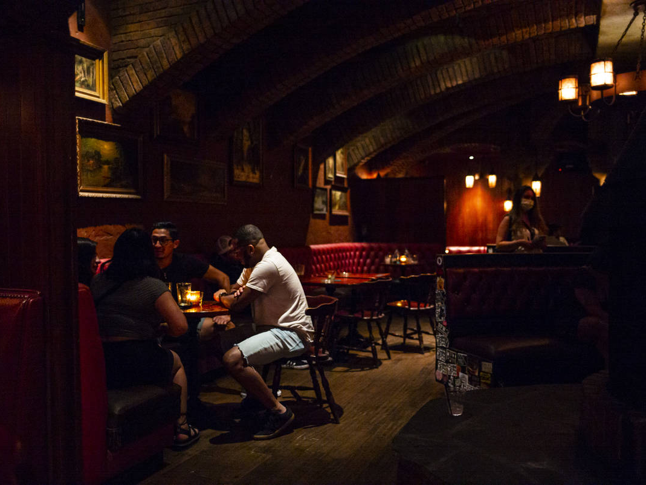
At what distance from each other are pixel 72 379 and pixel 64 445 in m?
0.27

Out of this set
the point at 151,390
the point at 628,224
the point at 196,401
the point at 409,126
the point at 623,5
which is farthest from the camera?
the point at 409,126

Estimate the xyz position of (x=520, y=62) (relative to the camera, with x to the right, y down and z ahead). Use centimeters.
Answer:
(267, -243, 729)

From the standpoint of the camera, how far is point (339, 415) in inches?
155

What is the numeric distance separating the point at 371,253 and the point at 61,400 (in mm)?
7969

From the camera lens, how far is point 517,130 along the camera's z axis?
11.9m

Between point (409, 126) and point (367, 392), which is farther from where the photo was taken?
point (409, 126)

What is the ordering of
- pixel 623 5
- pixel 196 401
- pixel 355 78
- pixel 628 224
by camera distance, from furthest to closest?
pixel 355 78
pixel 623 5
pixel 196 401
pixel 628 224

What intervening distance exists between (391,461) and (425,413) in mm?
719

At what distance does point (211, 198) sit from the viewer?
655 centimetres

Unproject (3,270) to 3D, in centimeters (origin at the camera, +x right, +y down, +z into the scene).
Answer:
(-134, 12, 230)

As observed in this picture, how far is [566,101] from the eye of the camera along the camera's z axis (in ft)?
19.8

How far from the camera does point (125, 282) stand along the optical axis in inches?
116

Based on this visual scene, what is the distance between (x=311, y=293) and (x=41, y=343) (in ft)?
17.7

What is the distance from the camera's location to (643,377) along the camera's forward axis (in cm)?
204

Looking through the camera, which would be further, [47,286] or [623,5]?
[623,5]

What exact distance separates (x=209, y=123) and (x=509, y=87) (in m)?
5.31

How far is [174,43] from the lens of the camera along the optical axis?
488 cm

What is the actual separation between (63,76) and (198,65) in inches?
120

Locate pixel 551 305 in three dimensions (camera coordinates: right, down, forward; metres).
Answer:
(1.92, 0.53, 4.53)

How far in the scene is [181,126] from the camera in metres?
5.97

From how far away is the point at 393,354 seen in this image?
5.84 m
